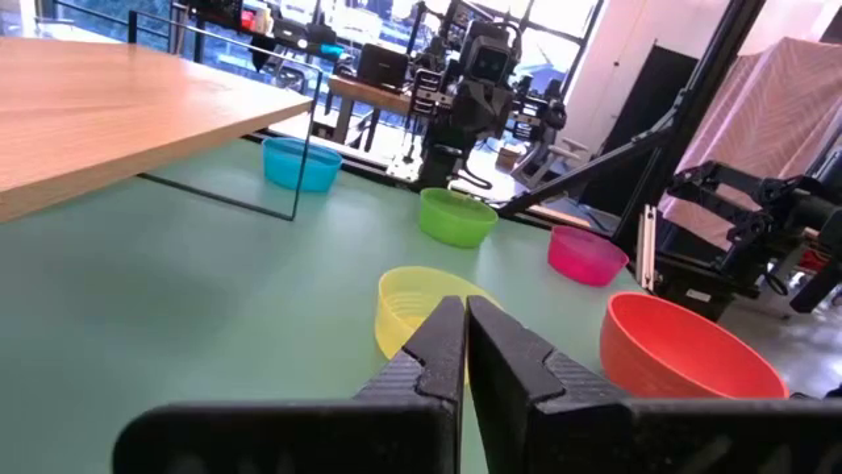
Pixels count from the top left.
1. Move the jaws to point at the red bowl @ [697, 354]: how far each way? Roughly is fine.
right by 26 centimetres / down by 19 centimetres
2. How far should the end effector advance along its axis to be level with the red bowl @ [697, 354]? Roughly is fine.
about 26 centimetres
